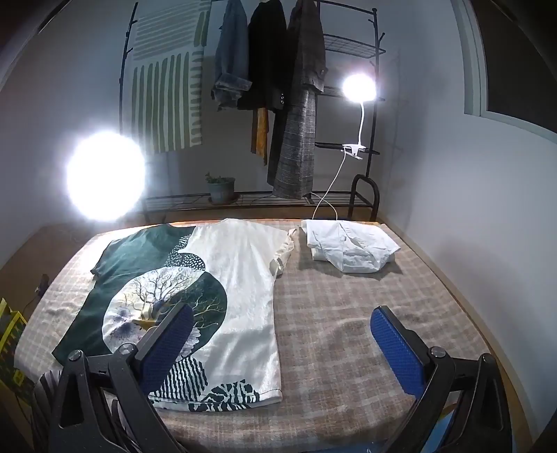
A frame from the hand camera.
**Question:** How much distance separates the camera from pixel column 322, row 342?
A. 16 centimeters B. 33 centimeters C. 68 centimeters D. 8 centimeters
**Answer:** B.

**Question:** How much distance separates the camera from pixel column 189, row 417?
A. 10 centimeters B. 5 centimeters C. 20 centimeters D. 2 centimeters
**Answer:** C.

**Question:** How much distance separates the camera from pixel column 402, row 133?
A. 45 centimeters B. 119 centimeters C. 74 centimeters D. 193 centimeters
**Answer:** B.

**Question:** How much distance separates the camera from pixel column 191, row 138?
A. 150 centimeters B. 92 centimeters
**Answer:** B.

**Question:** How much distance separates the camera from pixel column 243, row 291?
A. 244 centimeters B. 77 centimeters C. 137 centimeters D. 43 centimeters
**Answer:** D.

**Question:** How much distance separates the camera from pixel column 339, row 117?
A. 90 centimeters B. 57 centimeters C. 141 centimeters D. 220 centimeters
**Answer:** C.

**Question:** Determine the distance from pixel column 402, row 133 to pixel column 322, row 342.
A. 91 centimeters B. 240 centimeters C. 148 centimeters D. 56 centimeters
**Answer:** C.

**Question:** In this picture, how far from the camera is pixel column 395, row 153?
A. 132 centimeters B. 256 centimeters C. 495 centimeters D. 68 centimeters
**Answer:** A.

